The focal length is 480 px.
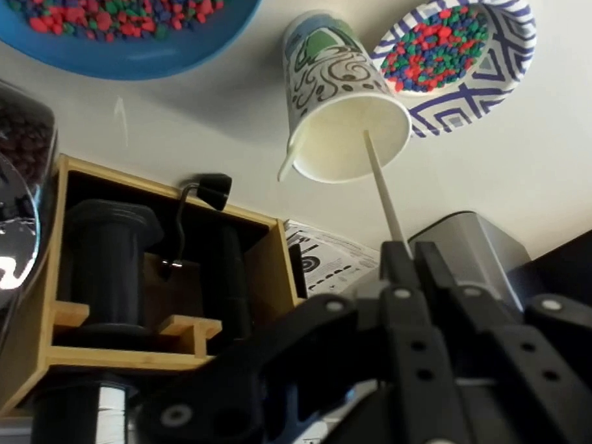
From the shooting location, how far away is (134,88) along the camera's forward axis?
0.39 meters

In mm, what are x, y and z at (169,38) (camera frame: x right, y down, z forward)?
(-81, -118, 314)

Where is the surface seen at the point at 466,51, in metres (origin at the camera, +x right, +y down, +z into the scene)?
(0.150, -0.150, 0.414)

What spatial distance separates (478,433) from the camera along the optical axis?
8.0 cm

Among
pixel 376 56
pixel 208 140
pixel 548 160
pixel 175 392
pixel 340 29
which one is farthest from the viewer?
pixel 548 160

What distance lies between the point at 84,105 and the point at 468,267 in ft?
1.57

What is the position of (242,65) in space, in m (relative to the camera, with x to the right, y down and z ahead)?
(-0.043, -0.127, 0.390)

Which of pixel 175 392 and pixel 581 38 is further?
pixel 581 38

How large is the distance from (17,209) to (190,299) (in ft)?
0.94

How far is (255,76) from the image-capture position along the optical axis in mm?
401

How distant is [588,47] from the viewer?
0.43 m

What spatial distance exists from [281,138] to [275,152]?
0.02 m

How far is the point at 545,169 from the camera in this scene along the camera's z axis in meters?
0.59

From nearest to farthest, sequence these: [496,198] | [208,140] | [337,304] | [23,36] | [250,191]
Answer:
1. [337,304]
2. [23,36]
3. [208,140]
4. [250,191]
5. [496,198]

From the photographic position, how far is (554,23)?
40.5 cm

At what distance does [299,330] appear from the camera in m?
0.11

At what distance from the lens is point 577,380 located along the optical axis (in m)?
0.09

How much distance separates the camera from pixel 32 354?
0.35m

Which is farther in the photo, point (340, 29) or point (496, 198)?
point (496, 198)

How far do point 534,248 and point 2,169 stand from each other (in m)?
0.75

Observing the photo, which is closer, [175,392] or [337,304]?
[175,392]

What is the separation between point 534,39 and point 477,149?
0.561ft

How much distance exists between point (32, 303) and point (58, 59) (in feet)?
0.62
